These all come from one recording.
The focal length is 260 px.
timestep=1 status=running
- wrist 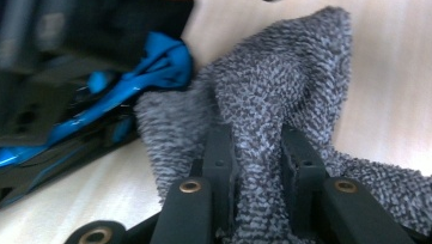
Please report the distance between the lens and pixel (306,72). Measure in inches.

4.0 inches

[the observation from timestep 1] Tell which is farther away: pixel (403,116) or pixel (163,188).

pixel (403,116)

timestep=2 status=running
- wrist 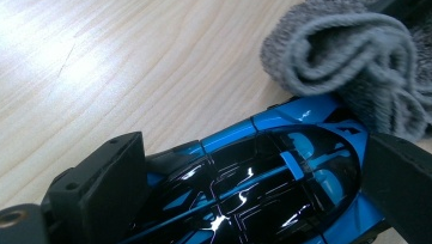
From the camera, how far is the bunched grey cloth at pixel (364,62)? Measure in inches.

3.8 inches

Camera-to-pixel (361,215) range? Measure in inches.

3.2 inches

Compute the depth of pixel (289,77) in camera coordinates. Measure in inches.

3.9 inches

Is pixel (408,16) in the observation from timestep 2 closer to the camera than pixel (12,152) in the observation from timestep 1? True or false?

false

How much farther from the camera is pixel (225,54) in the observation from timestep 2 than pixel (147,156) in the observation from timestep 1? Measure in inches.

1.9 inches

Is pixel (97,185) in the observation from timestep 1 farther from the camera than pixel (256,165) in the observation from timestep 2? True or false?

true

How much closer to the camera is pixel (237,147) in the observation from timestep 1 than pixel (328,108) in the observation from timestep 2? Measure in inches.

1.0 inches

